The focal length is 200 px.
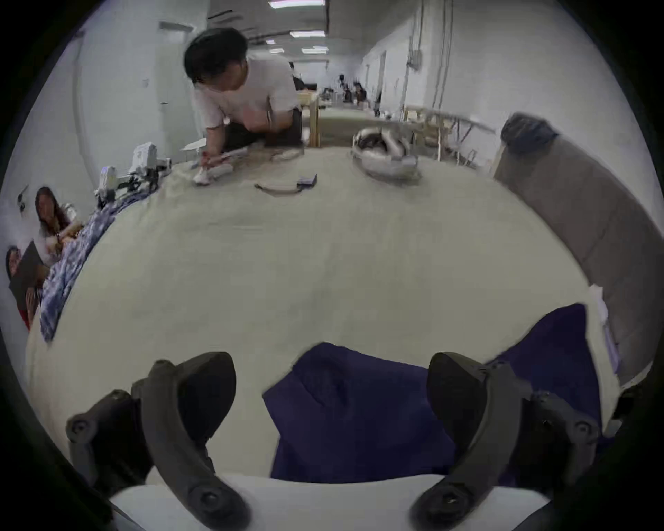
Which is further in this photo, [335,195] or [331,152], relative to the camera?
[331,152]

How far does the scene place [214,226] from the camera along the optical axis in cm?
32.8

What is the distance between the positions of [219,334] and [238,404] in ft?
0.27

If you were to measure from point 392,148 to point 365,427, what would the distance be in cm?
52.7

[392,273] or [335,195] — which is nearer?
[392,273]

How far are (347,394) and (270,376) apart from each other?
0.249 feet

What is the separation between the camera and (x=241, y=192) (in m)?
0.42

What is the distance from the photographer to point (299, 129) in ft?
2.52

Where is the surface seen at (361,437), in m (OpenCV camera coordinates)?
(0.025, 0.150, 0.128)

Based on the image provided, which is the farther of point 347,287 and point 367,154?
point 367,154

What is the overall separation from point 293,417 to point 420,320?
17.0 cm

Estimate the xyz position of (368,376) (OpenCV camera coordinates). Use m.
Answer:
(0.034, 0.104, 0.166)

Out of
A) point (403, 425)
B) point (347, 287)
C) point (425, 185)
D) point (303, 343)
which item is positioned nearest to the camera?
point (403, 425)

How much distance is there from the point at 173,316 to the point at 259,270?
13.8 centimetres

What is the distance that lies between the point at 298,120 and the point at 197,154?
0.83 metres

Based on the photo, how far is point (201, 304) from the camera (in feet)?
0.71

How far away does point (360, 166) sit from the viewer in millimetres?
533

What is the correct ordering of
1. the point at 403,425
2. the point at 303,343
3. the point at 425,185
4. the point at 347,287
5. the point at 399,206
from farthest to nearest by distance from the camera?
the point at 425,185 > the point at 399,206 > the point at 347,287 > the point at 303,343 > the point at 403,425

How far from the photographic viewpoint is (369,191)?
1.377ft

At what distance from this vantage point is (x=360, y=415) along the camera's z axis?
14.2cm

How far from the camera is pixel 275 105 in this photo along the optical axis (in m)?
0.59

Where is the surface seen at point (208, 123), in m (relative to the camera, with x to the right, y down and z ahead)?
(-0.518, -0.595, 0.569)

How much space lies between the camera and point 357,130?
1.46 m
